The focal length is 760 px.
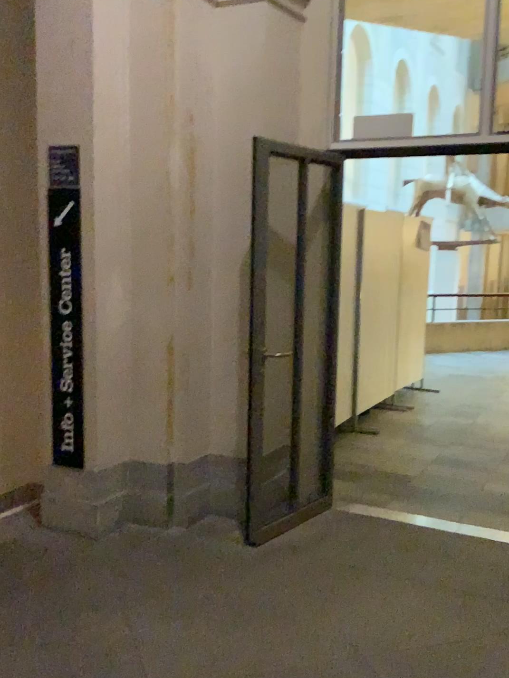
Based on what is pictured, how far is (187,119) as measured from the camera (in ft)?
13.5

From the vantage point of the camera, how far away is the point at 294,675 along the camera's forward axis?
2.82m

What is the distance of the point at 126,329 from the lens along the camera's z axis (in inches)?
165

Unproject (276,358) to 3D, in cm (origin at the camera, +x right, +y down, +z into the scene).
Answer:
(13, 12, 458)

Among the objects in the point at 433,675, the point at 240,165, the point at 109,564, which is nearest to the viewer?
the point at 433,675

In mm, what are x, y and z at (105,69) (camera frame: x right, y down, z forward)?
(-772, -1397, 3976)

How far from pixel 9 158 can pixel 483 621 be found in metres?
3.63

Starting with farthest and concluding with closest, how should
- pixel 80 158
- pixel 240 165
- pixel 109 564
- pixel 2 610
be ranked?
pixel 240 165, pixel 80 158, pixel 109 564, pixel 2 610

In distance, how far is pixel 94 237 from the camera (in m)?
4.11

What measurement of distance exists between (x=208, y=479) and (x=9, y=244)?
188 cm

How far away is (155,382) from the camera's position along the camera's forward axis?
4238 millimetres

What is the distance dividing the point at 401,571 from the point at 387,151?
91.8 inches

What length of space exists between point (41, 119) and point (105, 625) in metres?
2.50

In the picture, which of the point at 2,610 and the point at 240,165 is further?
the point at 240,165

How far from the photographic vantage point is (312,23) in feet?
14.3

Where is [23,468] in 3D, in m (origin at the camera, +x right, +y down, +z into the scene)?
(-1.46, 0.82, 4.81)

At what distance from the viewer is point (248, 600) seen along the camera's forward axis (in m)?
3.41

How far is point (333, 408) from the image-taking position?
4843 millimetres

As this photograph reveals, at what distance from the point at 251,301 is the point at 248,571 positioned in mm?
1538

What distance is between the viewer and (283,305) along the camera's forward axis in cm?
456

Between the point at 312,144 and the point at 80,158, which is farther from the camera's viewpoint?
the point at 312,144

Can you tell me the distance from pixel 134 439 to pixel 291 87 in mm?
2191
